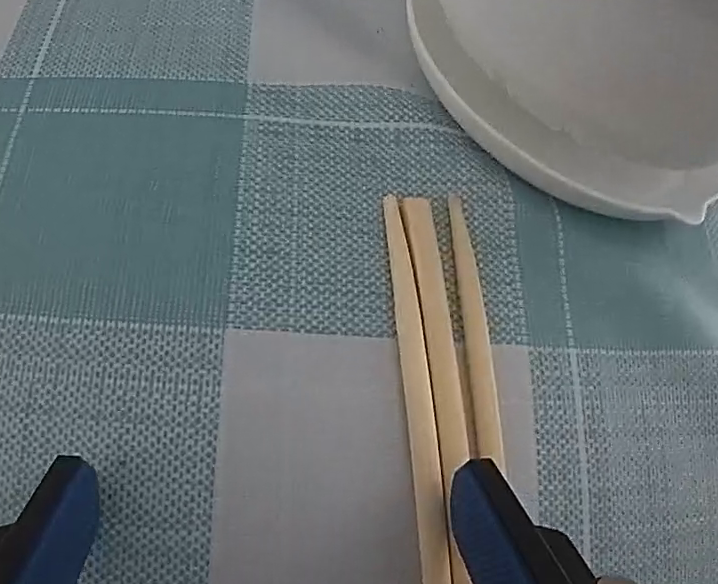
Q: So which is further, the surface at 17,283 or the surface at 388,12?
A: The surface at 388,12.
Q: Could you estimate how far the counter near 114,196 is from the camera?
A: 13.7 cm.
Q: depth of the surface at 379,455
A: 12.6 cm.
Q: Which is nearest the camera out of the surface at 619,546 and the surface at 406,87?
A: The surface at 619,546.
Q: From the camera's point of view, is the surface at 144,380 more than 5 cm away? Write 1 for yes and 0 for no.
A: 1
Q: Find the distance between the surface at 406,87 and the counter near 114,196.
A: 8.5 cm.
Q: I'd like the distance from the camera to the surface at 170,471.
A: 11.5 cm.
